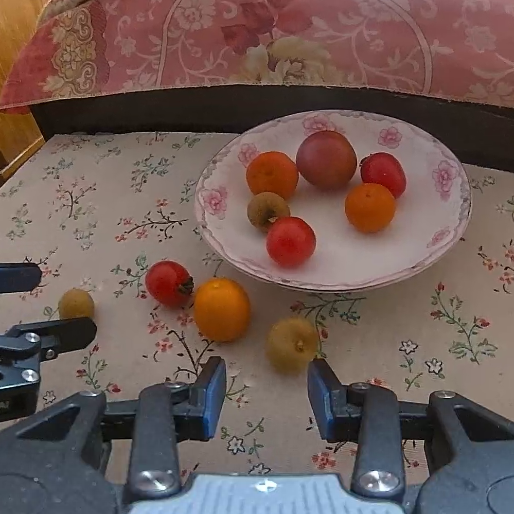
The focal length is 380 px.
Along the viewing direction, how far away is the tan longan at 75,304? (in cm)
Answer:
Roughly 22.4 cm.
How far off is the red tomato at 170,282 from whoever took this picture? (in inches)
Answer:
Roughly 8.8 in.
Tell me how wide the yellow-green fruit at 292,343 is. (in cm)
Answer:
Roughly 2.7 cm.
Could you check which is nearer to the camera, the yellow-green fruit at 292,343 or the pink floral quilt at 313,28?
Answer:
The yellow-green fruit.
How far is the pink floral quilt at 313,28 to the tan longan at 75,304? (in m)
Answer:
Roughly 0.271 m.
